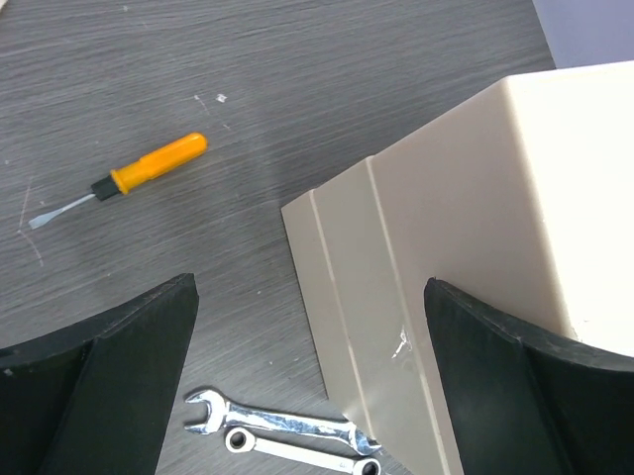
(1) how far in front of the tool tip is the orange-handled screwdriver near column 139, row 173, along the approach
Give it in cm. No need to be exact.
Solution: 13 cm
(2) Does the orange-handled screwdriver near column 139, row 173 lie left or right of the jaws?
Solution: left
